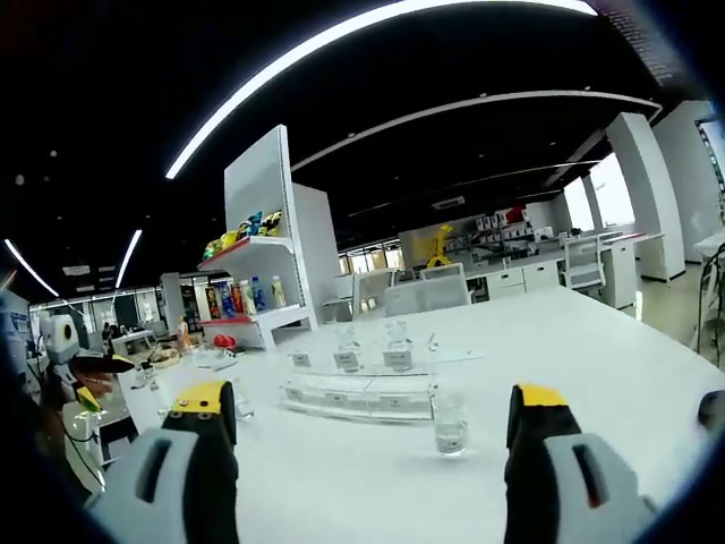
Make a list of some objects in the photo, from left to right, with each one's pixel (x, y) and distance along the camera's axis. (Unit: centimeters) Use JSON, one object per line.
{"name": "red packaged item", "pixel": [211, 296], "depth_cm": 130.5}
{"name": "red packaged item", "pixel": [236, 291], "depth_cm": 131.8}
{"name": "clear glass bottle", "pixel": [244, 410], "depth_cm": 40.5}
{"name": "white shelf unit", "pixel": [304, 253], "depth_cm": 327.9}
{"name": "clear glass bottle", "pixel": [348, 358], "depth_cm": 44.2}
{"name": "white office chair", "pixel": [369, 288], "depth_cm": 173.9}
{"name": "clear glass bottle", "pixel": [398, 333], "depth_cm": 41.6}
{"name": "yellow robot figure", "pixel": [438, 258], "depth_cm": 269.4}
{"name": "white office chair", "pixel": [448, 291], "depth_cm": 123.2}
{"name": "clear glass bottle", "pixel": [448, 408], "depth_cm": 23.4}
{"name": "white office chair", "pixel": [455, 270], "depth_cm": 226.0}
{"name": "white cabinet", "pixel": [512, 277], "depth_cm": 212.8}
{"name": "white cabinet", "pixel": [513, 290], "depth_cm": 212.6}
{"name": "white cabinet", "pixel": [545, 274], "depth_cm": 196.8}

